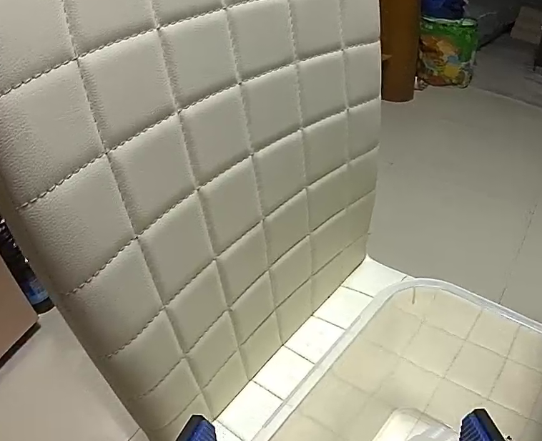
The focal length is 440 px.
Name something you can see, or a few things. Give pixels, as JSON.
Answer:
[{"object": "clear bin", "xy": [525, 334]}]

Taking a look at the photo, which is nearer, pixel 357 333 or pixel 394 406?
pixel 357 333

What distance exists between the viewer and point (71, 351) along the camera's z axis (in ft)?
3.659

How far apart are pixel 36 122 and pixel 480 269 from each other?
125.5 cm

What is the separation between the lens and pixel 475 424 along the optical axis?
92mm

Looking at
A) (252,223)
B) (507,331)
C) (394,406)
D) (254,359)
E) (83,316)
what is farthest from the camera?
(254,359)

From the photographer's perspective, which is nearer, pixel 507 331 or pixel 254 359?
pixel 507 331

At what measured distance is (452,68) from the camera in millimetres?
2329

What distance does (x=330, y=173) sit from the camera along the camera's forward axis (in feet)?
1.491

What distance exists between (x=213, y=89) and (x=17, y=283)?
1.188 metres

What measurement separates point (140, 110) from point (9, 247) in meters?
1.164

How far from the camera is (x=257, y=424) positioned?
0.432 m

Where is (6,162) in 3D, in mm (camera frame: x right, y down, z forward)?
(-141, -37, 202)

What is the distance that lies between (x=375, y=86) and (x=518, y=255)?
1.053 meters

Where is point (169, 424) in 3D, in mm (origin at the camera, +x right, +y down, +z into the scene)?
(-101, 185, 374)

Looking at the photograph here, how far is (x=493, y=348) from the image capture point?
338mm

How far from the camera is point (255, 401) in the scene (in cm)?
45.5

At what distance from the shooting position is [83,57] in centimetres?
22.5
